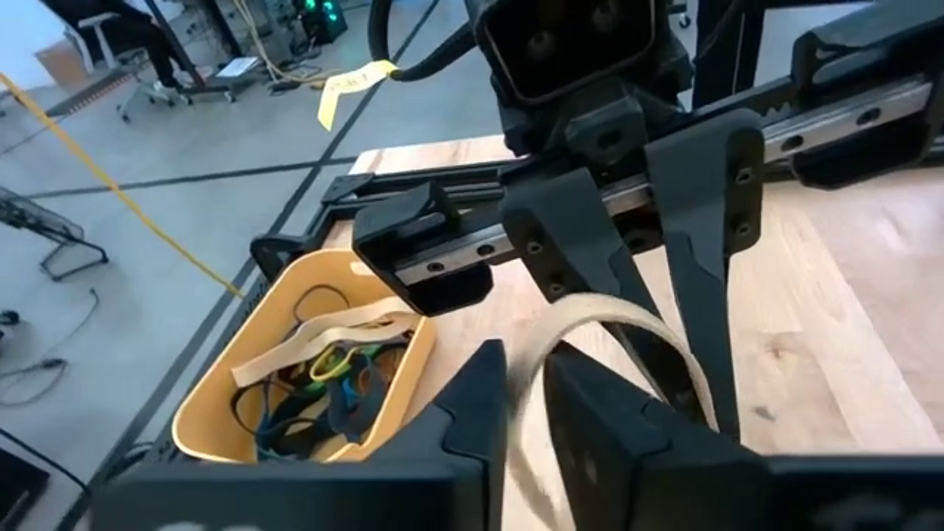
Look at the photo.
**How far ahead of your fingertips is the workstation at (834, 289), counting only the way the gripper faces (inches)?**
10.3in or so.

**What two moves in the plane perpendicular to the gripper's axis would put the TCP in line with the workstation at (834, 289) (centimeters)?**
Shift 28.0cm to the right and 9.1cm down.

